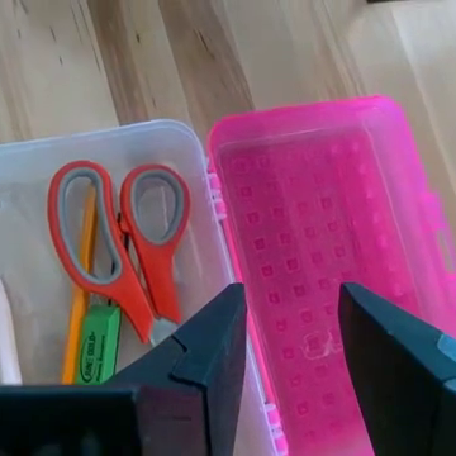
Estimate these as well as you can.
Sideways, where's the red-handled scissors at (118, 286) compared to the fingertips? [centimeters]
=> 8.4 centimeters to the left
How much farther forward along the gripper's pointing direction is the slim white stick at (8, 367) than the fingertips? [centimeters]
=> ~7.6 centimeters
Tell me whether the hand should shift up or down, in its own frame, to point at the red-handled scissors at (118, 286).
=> Down
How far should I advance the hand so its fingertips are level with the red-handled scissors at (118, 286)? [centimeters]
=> ~9.5 centimeters
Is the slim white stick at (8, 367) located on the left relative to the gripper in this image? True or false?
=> True
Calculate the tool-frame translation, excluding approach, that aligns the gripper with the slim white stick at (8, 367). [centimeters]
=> 14.0 centimeters to the left, 8.4 centimeters down
